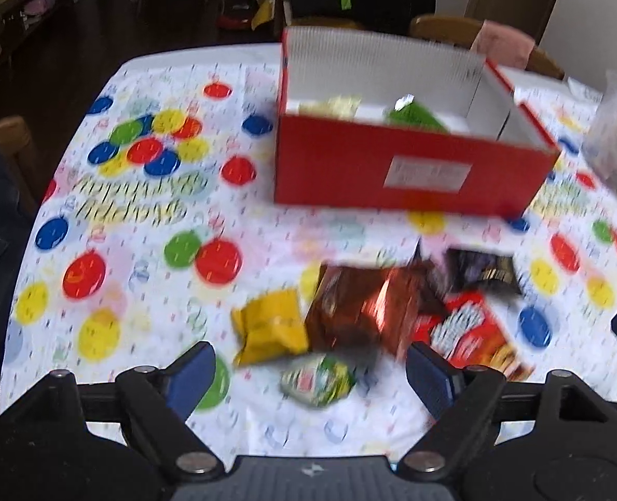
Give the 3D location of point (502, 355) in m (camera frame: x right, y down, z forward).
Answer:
(0.150, 0.081, 0.266)

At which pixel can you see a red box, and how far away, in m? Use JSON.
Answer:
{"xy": [412, 175], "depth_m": 0.348}

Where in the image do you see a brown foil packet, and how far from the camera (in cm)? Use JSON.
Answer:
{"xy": [365, 312], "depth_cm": 25.3}

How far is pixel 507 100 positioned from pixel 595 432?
1.486ft

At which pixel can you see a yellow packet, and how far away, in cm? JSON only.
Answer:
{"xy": [269, 333], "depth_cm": 26.7}

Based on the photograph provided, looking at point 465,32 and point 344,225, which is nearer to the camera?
point 344,225

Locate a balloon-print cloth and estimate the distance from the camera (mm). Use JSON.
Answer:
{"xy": [134, 221], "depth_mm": 354}

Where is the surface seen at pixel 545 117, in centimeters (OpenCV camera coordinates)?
(42.9, -24.3, 58.2)

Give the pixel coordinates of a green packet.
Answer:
(412, 117)

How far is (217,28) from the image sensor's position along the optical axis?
2.366 m

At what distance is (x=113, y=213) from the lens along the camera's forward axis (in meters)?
0.356

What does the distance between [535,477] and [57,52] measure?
3.223 meters

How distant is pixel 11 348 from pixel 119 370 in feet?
0.373

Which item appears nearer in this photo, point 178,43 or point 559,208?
point 559,208

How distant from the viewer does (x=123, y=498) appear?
0.151 feet

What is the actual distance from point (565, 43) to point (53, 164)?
2.103 m

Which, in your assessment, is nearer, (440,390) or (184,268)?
(440,390)

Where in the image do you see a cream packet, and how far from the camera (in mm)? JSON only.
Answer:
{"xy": [331, 106], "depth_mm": 387}

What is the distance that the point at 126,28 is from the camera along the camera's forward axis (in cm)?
240.5

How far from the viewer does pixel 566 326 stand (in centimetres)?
32.2

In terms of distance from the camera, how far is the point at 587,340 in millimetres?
313

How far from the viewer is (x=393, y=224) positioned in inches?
14.91

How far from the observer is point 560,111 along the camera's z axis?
1.989ft
